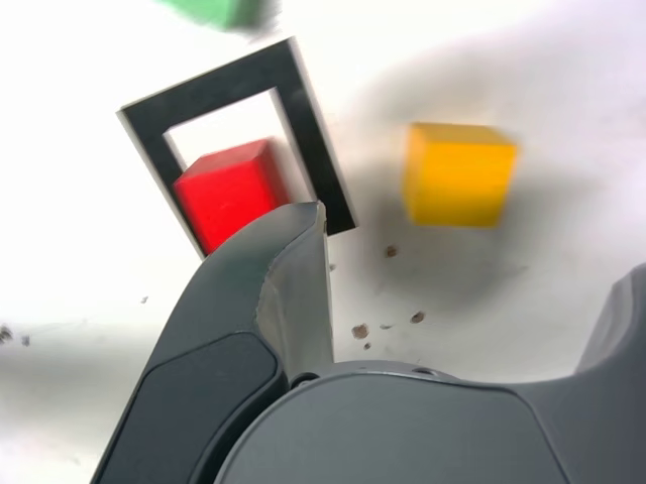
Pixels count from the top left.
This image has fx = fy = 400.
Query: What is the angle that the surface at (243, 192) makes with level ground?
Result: 1 deg.
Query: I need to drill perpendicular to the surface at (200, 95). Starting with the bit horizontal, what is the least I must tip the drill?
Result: 90 deg.
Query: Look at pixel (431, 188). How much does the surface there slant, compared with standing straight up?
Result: 86 deg.
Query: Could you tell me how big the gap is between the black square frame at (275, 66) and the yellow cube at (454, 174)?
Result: 0.031m.
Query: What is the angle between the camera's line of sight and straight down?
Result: 28 deg.
